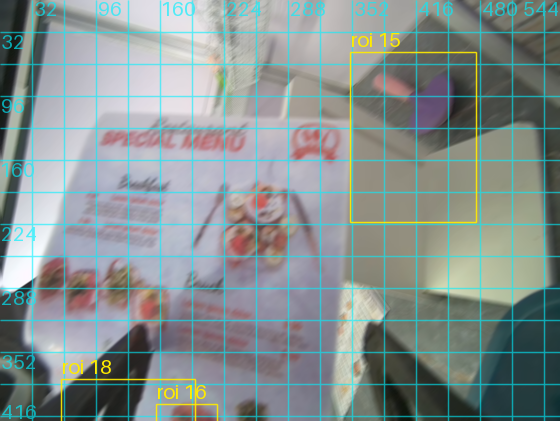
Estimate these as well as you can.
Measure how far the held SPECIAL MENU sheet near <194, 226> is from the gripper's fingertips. Approx. 5.0 centimetres
